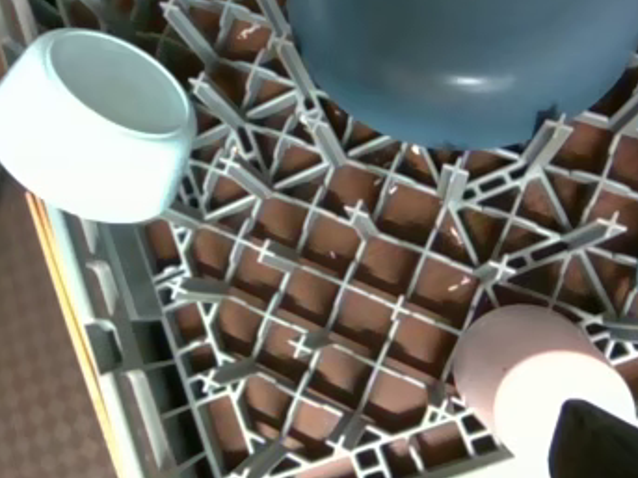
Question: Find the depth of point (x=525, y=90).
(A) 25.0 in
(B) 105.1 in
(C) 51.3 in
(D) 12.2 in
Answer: D

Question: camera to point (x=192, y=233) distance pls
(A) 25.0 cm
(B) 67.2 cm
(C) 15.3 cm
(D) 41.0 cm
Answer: D

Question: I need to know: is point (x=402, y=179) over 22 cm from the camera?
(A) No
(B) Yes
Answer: B

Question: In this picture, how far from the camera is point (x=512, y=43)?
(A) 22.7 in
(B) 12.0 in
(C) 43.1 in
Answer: B

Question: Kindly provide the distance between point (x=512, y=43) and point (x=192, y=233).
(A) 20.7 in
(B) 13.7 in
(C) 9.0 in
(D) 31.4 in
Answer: C

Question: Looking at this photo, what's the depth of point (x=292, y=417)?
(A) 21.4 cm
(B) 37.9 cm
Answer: B

